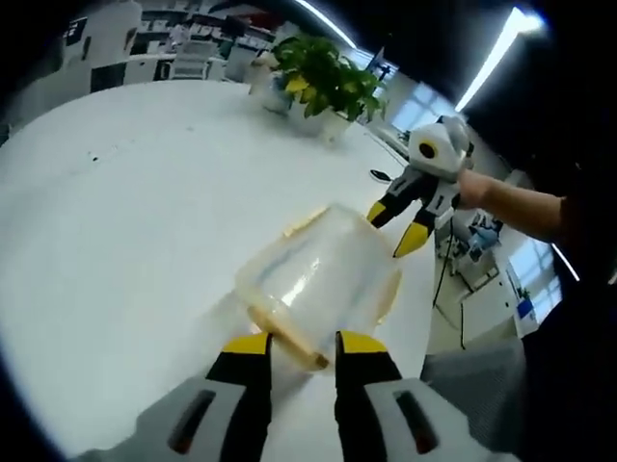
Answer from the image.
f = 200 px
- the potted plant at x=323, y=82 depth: 42.6 centimetres
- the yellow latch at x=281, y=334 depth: 11.6 centimetres
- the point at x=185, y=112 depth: 37.7 centimetres
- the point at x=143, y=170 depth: 21.5 centimetres
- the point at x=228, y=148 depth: 34.4 centimetres
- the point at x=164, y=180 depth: 22.6 centimetres
